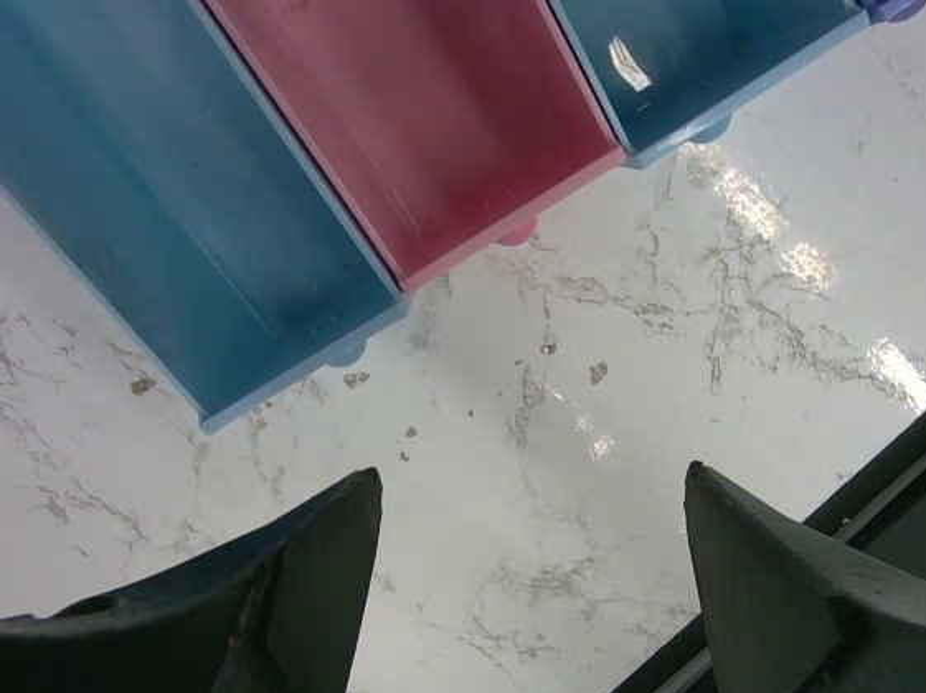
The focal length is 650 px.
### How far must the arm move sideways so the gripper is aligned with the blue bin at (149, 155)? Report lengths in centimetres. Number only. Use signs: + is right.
-13.8

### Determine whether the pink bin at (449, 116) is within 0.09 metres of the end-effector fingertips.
No

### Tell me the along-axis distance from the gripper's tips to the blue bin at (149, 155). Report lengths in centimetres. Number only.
13.4

